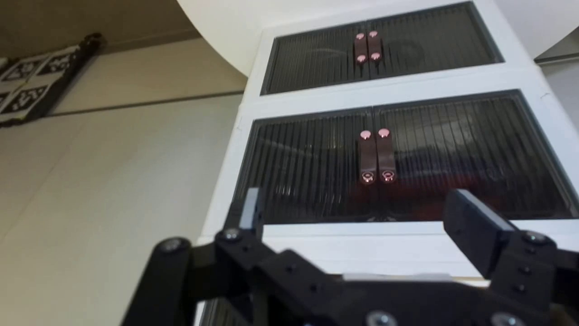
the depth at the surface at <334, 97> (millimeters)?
546 mm
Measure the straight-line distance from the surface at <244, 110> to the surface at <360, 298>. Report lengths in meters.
0.532 m
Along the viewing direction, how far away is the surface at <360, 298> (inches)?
3.1 in
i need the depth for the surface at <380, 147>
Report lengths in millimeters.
438 mm
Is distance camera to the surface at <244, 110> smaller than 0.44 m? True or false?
False
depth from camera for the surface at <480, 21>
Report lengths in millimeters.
581 mm
